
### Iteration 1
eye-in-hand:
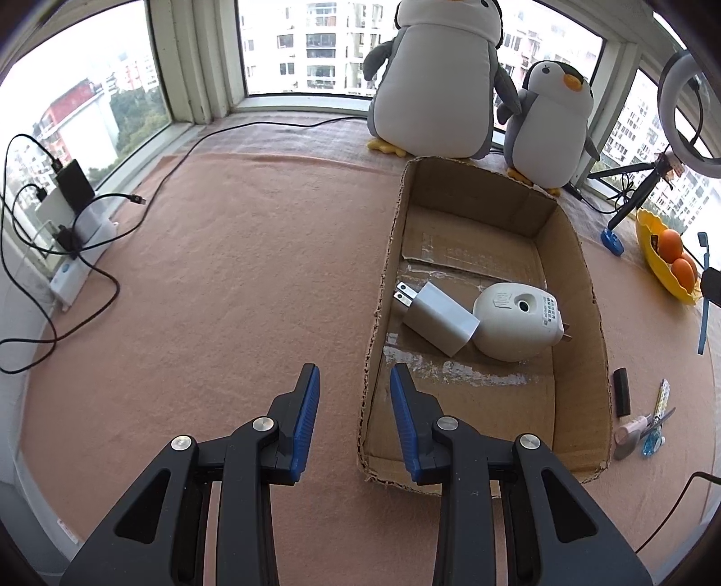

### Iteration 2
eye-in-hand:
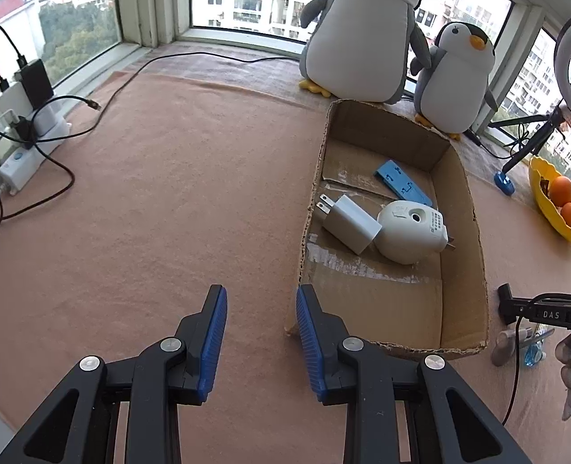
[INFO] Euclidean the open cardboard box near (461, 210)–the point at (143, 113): 41.8 cm
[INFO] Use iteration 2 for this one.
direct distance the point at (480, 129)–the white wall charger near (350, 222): 45.8 cm
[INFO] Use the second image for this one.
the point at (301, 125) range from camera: 34.8 cm
